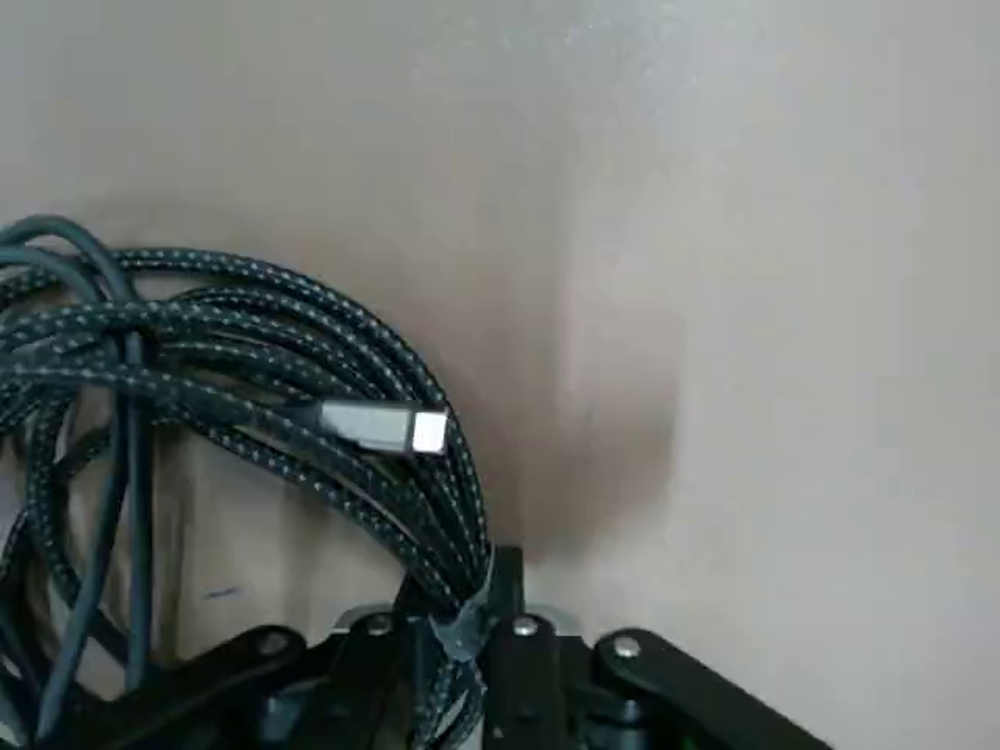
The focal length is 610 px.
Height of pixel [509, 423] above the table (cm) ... 0
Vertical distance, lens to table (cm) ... 14
